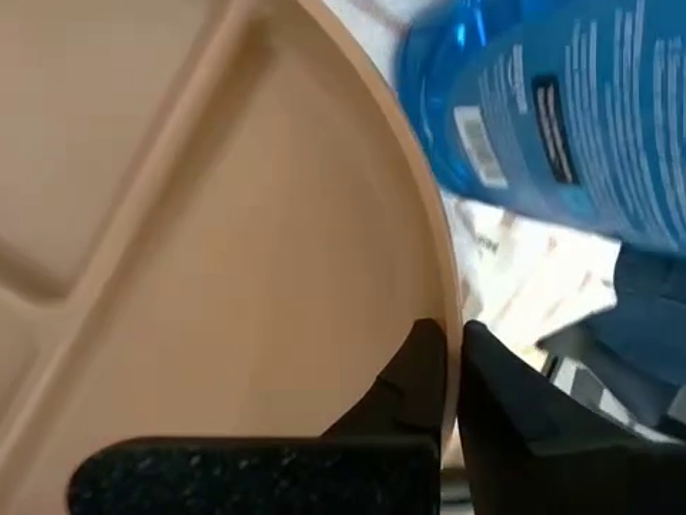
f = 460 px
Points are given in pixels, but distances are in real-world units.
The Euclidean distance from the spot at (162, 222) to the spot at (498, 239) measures 17 cm.
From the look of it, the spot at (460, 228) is 22 cm from the camera.
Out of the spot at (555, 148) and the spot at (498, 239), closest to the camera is the spot at (555, 148).
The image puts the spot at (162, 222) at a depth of 13 cm.
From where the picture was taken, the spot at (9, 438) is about 14 cm away.
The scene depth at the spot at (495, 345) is 9 cm.
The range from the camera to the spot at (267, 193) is 12 cm.
